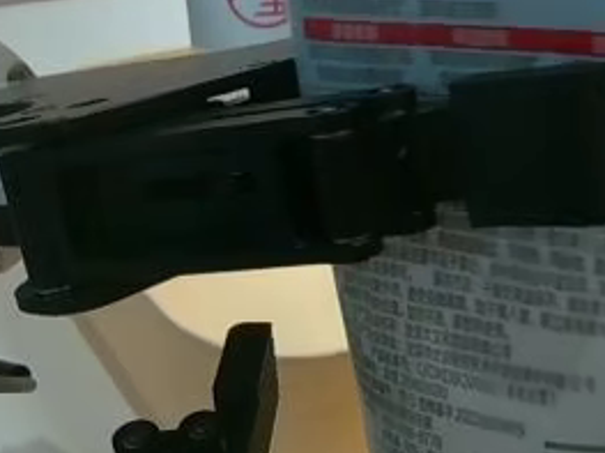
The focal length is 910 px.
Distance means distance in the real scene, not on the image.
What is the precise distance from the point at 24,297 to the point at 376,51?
0.186 ft

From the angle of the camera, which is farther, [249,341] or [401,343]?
[249,341]

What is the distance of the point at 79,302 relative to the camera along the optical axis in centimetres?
12.1

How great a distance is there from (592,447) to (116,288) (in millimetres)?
69

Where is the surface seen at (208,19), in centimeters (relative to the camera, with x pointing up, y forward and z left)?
(9.2, 40.5, 4.1)

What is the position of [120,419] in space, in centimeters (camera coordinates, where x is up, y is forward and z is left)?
(-7.8, 38.1, 7.2)

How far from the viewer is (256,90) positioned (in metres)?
0.13

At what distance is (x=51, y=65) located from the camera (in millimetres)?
683

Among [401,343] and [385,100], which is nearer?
[385,100]

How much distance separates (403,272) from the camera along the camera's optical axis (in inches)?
5.02

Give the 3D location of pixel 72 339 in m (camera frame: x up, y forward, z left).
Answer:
(-0.050, 0.421, 0.101)

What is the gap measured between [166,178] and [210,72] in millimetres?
27

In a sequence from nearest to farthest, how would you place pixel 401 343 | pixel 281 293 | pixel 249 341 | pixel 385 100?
1. pixel 385 100
2. pixel 401 343
3. pixel 249 341
4. pixel 281 293

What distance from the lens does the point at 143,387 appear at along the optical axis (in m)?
0.38

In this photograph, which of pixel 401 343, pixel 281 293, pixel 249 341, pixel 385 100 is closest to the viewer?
pixel 385 100

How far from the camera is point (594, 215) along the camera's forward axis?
3.86 inches

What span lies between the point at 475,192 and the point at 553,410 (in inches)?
1.58

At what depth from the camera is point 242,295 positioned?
444 millimetres

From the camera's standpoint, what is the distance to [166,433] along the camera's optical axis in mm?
153

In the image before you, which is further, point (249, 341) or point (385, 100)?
point (249, 341)

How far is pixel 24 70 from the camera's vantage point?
0.714 ft

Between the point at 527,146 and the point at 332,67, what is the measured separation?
2.7cm

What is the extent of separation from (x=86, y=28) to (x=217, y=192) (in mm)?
659
